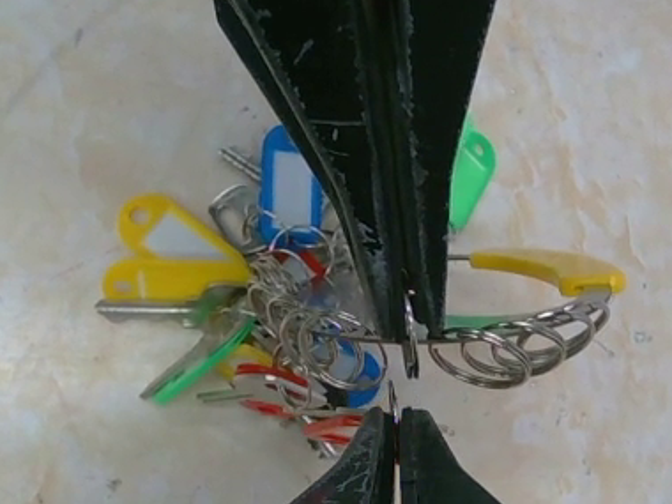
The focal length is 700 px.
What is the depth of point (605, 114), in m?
0.328
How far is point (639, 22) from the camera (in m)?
0.344
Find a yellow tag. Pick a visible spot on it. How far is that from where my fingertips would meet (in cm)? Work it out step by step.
Where the fingertips would meet: pixel (403, 423), depth ≈ 14.9 cm
Yellow tag: pixel (167, 280), depth ≈ 23.3 cm
Forward = object depth - fingertip depth = 23.3 - 14.9 = 8.4 cm
Right of the fingertips ≈ -8.2 cm
Down from the fingertips ≈ -3.7 cm
Straight-line distance = sqrt(forward^2 + right^2 + down^2) = sqrt(8.4^2 + (-8.2)^2 + (-3.7)^2) = 12.3 cm
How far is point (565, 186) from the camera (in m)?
0.313
